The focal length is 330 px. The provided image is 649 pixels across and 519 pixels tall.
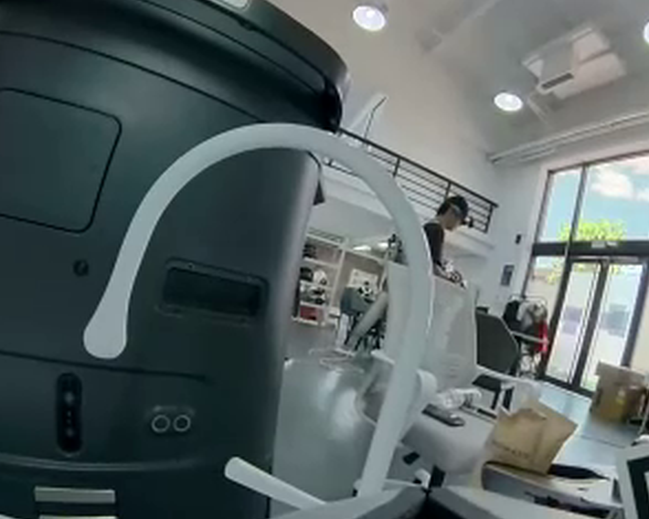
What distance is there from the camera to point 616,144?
12.923 ft

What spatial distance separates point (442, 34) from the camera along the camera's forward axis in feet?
15.799

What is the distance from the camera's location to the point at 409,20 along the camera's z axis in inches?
190.71

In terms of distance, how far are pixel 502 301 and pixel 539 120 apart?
3.513m

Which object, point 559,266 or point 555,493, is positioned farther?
point 559,266

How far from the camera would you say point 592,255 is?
4.272 metres

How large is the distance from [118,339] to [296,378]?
2603 millimetres

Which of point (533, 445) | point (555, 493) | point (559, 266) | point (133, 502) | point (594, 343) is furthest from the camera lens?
point (559, 266)

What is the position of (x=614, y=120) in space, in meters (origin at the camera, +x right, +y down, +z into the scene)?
(4.111, -2.375, 3.752)

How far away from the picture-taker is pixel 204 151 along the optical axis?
0.721ft

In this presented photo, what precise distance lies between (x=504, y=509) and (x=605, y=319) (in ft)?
18.513

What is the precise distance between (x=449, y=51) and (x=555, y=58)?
1.773 m

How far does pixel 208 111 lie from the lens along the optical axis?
0.388 meters

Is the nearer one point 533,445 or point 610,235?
point 533,445

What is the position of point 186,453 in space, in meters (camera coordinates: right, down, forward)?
(-0.185, 0.230, 0.378)

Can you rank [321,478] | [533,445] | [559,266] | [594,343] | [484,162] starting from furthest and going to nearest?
[484,162], [559,266], [594,343], [321,478], [533,445]

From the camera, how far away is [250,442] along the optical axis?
1.402 ft

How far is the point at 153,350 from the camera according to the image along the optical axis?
1.196ft

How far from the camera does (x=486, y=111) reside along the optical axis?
5898mm

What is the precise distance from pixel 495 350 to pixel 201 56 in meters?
1.670

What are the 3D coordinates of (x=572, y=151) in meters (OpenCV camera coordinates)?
(4.131, -2.120, 4.774)

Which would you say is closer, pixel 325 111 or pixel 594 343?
pixel 325 111

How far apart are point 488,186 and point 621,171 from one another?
8.384 ft
